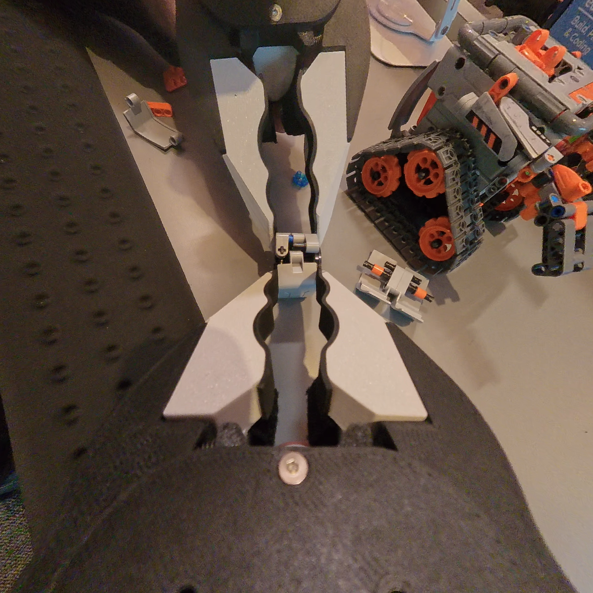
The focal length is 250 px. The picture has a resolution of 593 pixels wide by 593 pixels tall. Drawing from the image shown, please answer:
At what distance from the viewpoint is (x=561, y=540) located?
0.165m

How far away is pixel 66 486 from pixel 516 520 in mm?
166

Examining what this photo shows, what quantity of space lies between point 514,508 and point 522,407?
205 millimetres

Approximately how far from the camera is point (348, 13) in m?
0.122

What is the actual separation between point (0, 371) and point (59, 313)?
0.114ft

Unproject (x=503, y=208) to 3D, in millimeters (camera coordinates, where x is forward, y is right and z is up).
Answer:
(248, 207, 88)

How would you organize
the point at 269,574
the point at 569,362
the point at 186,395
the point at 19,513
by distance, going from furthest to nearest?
1. the point at 19,513
2. the point at 569,362
3. the point at 186,395
4. the point at 269,574

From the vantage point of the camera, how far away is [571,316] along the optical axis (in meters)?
0.240

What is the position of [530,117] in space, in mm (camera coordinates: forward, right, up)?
(142, 134, 103)

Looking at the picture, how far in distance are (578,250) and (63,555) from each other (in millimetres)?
238

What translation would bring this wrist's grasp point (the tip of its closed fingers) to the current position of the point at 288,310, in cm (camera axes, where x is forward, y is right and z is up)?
(3.3, -0.6, -2.5)

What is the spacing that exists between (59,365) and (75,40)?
0.961 feet

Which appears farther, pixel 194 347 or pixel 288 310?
pixel 288 310

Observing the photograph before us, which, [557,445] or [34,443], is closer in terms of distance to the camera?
[34,443]

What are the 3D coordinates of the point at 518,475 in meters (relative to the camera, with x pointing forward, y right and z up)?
(0.175, 0.156, -0.126)

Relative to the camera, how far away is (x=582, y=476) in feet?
0.602

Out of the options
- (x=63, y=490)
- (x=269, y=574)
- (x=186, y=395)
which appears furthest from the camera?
(x=63, y=490)

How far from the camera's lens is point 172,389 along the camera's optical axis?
69 millimetres

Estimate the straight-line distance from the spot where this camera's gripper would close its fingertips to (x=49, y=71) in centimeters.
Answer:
25.6

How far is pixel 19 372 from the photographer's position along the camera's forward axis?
0.124 m

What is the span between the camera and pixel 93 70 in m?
0.220

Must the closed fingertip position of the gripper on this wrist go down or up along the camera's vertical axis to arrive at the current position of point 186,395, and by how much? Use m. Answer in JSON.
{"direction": "down", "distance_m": 0.042}

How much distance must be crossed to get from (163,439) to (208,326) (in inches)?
1.58

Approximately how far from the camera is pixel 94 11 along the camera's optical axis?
257 millimetres

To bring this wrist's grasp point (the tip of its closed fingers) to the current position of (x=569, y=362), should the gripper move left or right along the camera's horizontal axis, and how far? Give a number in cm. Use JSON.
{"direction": "right", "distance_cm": 24.0}

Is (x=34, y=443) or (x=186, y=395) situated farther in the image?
(x=34, y=443)

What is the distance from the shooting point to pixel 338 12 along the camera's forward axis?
12.1cm
